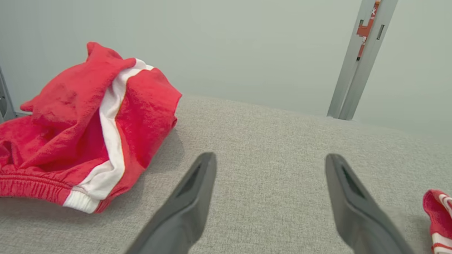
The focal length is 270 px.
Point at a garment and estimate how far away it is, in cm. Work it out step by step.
Location: (68, 155)
Opposite edges: (12, 197), (160, 72)
Size in the image = √((160 - 12)² + (197 - 72)²) = 194 px
True size ≈ 16.0 cm
Distance = focal length · true size / size in the image = 270 · 16.0 / 194 = 22.3 cm
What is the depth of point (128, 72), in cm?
24.8
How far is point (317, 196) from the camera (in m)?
0.28
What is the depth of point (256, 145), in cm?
34.0
